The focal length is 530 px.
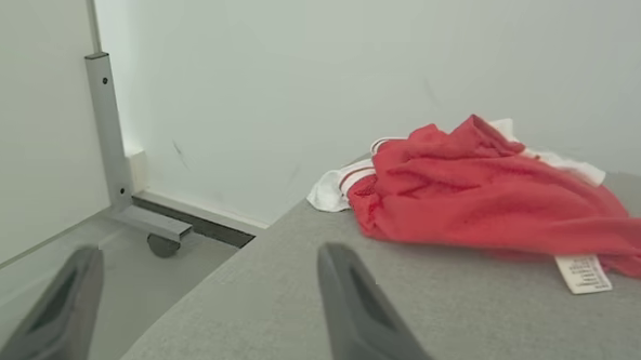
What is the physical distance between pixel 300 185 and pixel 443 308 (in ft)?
1.88

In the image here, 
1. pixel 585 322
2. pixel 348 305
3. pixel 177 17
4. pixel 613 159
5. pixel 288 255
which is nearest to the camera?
pixel 348 305

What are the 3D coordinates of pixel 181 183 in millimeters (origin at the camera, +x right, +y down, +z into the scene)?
(-270, 4, 1008)

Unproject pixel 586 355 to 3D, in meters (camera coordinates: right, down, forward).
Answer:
(0.140, 0.094, 0.299)

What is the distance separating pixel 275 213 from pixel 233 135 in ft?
0.51

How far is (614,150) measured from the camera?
2.295 ft

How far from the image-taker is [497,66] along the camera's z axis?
726mm

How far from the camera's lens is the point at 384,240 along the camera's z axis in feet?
1.33

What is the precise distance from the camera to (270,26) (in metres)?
0.84

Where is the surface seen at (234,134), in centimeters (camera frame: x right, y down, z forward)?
(-15.0, -8.1, 92.3)

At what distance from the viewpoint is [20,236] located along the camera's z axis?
30.90 inches

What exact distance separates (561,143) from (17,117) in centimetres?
75.9

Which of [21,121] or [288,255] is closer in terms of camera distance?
[288,255]

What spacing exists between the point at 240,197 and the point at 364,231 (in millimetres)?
572

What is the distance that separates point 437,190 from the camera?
0.41 metres

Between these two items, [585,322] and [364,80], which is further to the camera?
[364,80]

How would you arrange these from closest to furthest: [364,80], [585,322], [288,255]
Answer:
[585,322]
[288,255]
[364,80]

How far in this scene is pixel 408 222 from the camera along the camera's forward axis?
0.38m

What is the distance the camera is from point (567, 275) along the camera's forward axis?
0.35 m

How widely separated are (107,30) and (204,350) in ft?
2.79

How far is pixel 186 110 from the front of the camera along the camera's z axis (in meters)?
0.95

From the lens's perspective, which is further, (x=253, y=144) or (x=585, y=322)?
(x=253, y=144)

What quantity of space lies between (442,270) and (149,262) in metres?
0.72
